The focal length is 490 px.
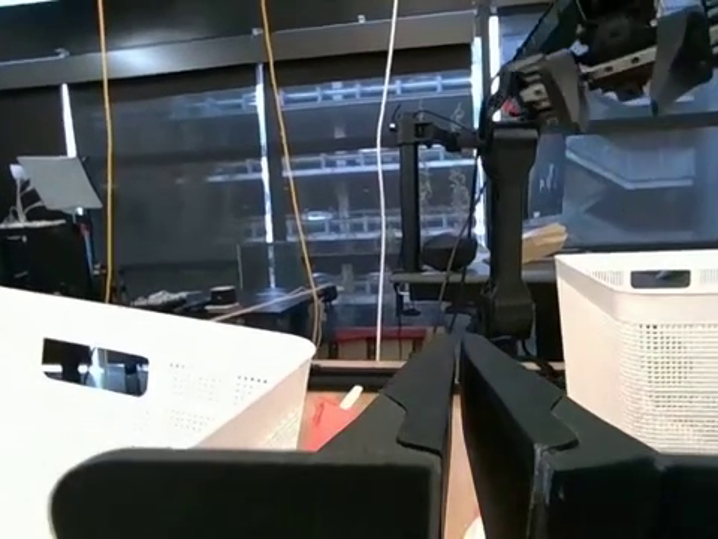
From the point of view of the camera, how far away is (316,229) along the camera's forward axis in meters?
3.334

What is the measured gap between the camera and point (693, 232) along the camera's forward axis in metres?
2.887

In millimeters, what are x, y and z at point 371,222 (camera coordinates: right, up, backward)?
(93, 315, -3256)

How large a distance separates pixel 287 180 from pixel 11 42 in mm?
2248

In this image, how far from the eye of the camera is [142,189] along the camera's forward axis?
3.534 m

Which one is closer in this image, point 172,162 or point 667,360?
point 667,360

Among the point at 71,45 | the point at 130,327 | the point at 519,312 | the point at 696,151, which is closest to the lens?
the point at 130,327

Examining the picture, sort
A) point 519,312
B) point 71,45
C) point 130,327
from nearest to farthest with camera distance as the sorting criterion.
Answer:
1. point 130,327
2. point 519,312
3. point 71,45

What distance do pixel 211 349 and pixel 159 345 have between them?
0.035 metres

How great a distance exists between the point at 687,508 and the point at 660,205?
3.469 meters

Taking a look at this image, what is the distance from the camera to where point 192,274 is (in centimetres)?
349.2

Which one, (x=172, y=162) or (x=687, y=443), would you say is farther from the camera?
(x=172, y=162)

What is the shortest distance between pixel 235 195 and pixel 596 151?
240.6cm

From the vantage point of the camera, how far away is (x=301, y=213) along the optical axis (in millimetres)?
3344

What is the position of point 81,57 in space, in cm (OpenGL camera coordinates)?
(-193.2, 148.3, -354.9)

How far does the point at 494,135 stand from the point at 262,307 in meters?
1.818

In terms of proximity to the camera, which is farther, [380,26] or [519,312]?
[380,26]

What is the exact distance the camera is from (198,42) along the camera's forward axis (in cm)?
337.3

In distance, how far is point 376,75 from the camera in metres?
3.165

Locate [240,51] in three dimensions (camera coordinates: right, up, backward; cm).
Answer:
(-78.8, 145.9, -332.1)

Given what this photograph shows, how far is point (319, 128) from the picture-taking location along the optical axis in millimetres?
3282

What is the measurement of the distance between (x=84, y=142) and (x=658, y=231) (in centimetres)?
395.9

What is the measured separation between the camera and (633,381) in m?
0.353
